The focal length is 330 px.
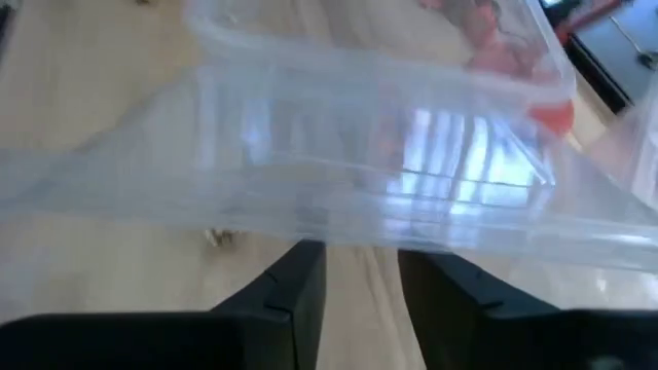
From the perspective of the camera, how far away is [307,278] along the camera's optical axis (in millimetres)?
71

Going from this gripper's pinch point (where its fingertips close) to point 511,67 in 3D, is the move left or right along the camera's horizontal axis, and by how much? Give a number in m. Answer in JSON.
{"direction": "right", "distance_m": 0.218}

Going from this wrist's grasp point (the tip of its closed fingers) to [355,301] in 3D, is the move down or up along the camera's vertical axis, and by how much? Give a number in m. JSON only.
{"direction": "down", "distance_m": 0.075}

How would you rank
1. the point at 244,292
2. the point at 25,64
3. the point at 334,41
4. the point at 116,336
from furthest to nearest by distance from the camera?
the point at 334,41 → the point at 25,64 → the point at 244,292 → the point at 116,336

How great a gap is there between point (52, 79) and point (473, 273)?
0.41m

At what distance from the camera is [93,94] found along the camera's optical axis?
32.2cm

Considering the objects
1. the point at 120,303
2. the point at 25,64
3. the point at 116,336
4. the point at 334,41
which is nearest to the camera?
the point at 116,336

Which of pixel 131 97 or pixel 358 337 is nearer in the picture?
pixel 358 337

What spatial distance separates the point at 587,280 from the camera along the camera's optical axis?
320 mm

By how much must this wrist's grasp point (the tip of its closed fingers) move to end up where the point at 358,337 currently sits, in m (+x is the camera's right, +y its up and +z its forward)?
(0.007, -0.098, 0.144)

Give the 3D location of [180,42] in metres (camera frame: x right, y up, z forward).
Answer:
(-0.178, 0.165, 0.381)

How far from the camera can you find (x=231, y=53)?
378mm

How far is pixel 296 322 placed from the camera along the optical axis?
0.198ft

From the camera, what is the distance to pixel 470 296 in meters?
0.06

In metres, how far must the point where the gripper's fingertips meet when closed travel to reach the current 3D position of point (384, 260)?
0.19

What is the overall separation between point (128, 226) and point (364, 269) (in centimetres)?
19.5

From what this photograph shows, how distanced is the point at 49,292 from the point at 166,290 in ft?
0.25

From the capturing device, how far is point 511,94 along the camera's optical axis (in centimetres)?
39.9

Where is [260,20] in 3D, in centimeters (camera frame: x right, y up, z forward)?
(-9.7, 21.4, 42.9)

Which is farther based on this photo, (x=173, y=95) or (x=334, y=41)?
(x=334, y=41)

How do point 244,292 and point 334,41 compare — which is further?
point 334,41

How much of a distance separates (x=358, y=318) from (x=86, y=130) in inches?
11.52

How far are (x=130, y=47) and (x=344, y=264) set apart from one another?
330 millimetres

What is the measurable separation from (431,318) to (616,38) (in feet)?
2.19

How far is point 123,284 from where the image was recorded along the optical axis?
24.2cm

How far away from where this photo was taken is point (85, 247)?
25.0 centimetres

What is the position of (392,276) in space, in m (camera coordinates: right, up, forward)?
(0.049, -0.078, 0.284)
